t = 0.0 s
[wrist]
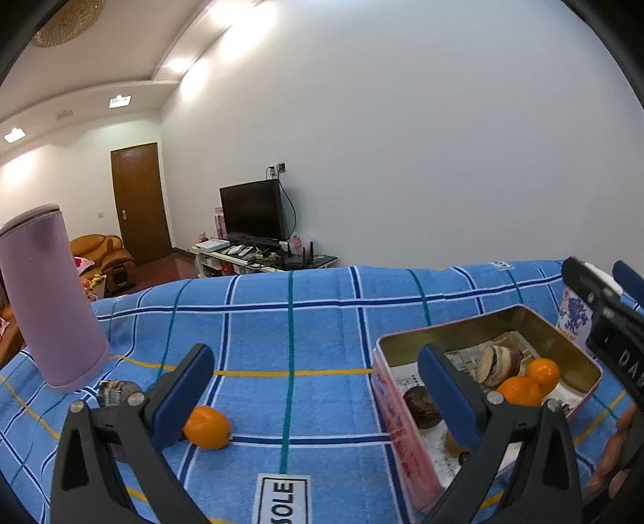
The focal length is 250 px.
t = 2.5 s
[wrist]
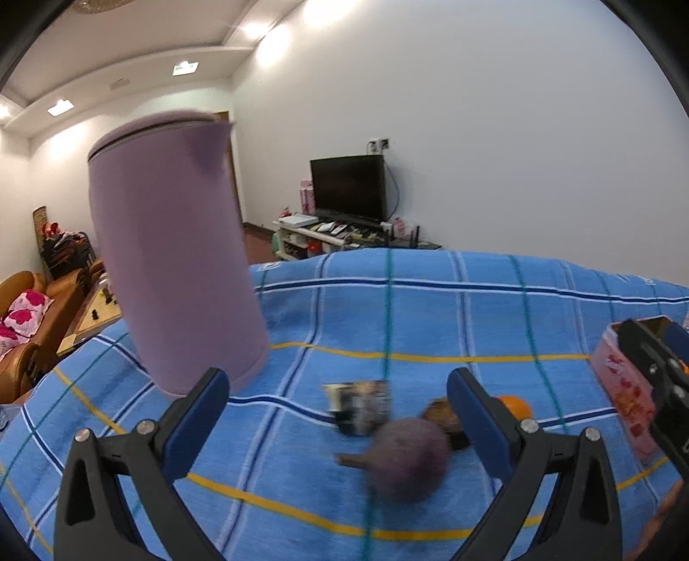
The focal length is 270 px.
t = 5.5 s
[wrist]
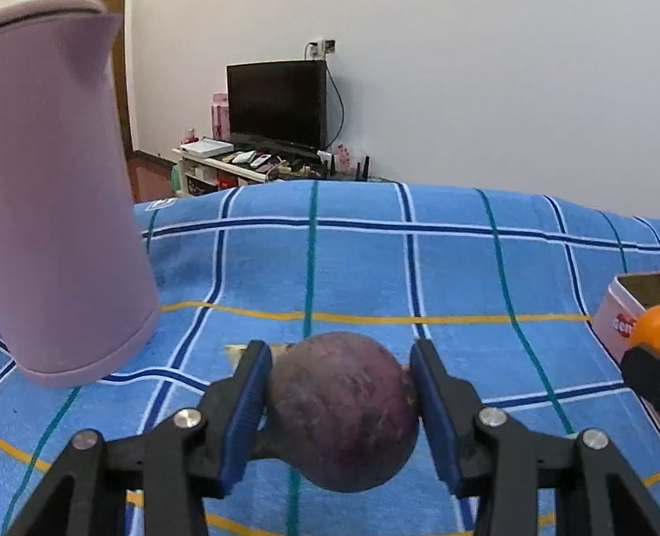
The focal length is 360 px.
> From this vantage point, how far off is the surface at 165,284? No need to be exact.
0.3 m
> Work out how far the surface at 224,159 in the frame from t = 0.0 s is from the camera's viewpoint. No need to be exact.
2.1 m
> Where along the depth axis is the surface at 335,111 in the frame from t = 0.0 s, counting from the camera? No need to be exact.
1.2 m
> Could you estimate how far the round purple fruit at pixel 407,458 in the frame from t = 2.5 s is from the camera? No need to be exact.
0.1 m
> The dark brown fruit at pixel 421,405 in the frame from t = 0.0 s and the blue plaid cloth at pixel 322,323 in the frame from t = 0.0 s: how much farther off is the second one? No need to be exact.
0.1 m
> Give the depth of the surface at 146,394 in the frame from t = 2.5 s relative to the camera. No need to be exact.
0.2 m
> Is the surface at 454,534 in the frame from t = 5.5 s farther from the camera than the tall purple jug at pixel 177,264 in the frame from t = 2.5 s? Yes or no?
no
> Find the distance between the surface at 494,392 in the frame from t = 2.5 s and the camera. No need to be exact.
0.2 m
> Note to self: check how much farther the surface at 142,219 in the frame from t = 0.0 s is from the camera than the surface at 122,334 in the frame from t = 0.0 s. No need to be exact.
3.1 m
